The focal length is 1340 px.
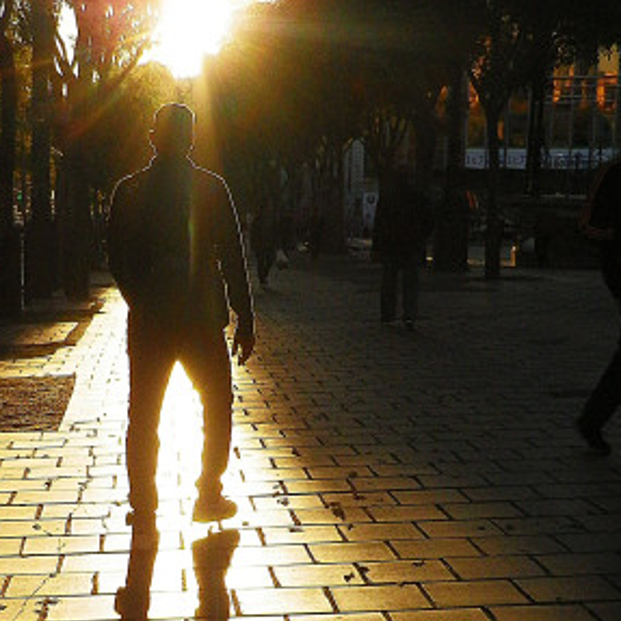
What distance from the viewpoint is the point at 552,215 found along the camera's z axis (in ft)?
107

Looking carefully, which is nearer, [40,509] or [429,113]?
[40,509]

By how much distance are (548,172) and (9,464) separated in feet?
119

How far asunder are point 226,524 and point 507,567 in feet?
4.08

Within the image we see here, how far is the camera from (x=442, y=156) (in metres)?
58.0

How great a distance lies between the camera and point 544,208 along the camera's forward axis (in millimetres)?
33097

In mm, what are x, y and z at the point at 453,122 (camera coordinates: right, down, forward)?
(3426, -4546, 33648)

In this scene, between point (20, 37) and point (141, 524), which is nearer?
point (141, 524)

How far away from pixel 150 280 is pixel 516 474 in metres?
2.47

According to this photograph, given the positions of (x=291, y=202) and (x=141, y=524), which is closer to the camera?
(x=141, y=524)

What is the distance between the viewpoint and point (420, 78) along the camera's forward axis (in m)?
27.3

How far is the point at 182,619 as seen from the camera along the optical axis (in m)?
4.22

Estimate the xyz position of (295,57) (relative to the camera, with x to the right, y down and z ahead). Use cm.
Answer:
(-36, -549, 2987)

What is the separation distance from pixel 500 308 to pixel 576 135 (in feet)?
159

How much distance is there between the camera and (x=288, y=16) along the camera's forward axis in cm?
2922

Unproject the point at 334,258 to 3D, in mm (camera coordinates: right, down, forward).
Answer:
(708, -1591, 42249)

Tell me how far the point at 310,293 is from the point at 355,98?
8126 millimetres

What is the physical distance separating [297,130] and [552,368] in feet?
84.7

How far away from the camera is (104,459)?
7127 millimetres

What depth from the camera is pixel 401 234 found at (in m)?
15.0

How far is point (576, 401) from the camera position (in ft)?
31.5

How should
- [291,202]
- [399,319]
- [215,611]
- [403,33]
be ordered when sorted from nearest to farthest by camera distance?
[215,611], [399,319], [403,33], [291,202]

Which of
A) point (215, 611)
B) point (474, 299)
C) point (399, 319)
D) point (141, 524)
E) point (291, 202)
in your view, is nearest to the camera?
point (215, 611)
